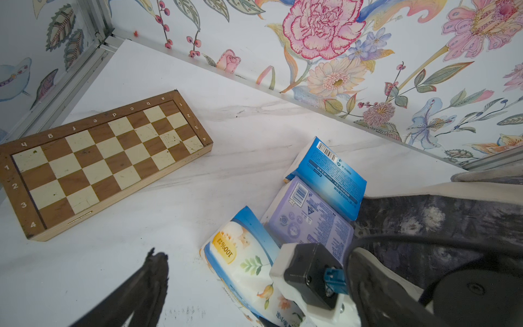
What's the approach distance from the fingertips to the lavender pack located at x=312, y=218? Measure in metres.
Approx. 0.162 m.

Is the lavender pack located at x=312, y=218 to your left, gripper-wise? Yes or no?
No.

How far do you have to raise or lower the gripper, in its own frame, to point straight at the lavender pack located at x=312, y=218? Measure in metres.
0.124 m down.

